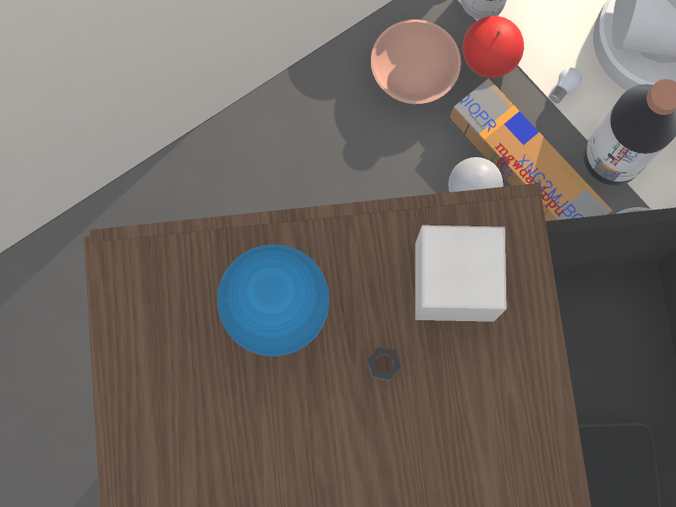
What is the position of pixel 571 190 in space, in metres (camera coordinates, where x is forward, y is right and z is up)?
(1.088, 0.243, 0.065)

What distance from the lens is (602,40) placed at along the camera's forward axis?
1129mm

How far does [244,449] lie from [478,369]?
0.435ft

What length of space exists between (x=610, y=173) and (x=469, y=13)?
241 millimetres

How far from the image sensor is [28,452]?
105.7 cm

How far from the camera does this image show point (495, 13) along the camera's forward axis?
3.802ft

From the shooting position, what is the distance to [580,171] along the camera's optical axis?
1131 millimetres

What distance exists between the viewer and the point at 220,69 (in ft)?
6.020

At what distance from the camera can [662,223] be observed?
631 mm

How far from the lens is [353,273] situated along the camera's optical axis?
22.70 inches

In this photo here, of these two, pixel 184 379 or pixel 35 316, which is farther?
pixel 35 316

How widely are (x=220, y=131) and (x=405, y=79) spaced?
8.24 inches

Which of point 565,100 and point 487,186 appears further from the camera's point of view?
point 565,100

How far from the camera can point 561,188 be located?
1.088m

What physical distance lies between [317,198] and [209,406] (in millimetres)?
580

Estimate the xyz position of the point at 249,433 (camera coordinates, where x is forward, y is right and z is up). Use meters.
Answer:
(0.557, -0.047, -0.096)

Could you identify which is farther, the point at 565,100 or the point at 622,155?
the point at 565,100

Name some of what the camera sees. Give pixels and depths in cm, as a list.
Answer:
- nut [388,354]: 55.8 cm
- box [524,154]: 109.6 cm
